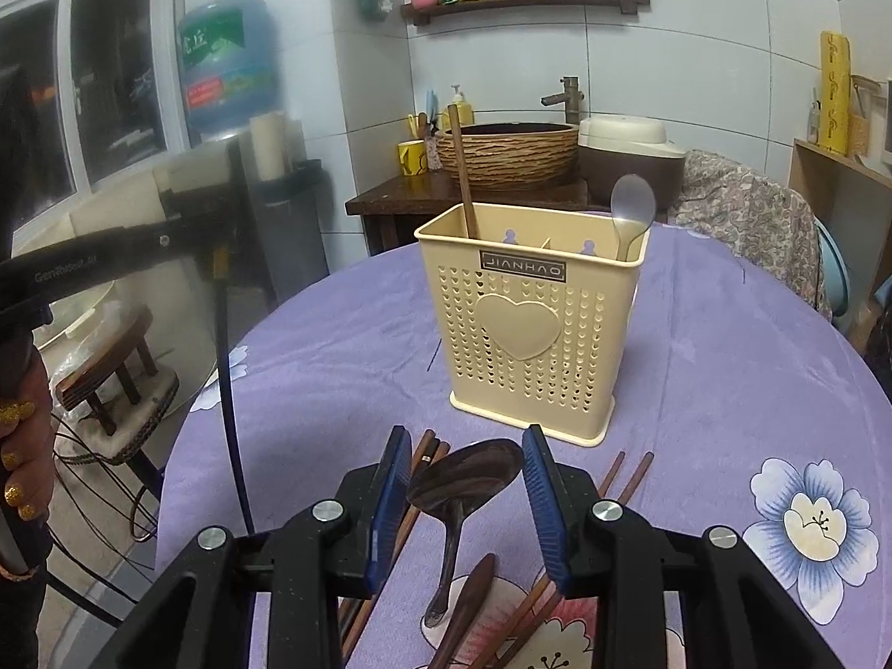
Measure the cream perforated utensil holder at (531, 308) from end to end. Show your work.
Real size ≈ 16.7 cm
Edges: (493, 419), (537, 209)
Size in the image = √((537 − 493)² + (419 − 209)²) = 215 px
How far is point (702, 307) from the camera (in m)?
0.41
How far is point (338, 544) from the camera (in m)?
0.07
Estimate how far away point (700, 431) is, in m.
0.28
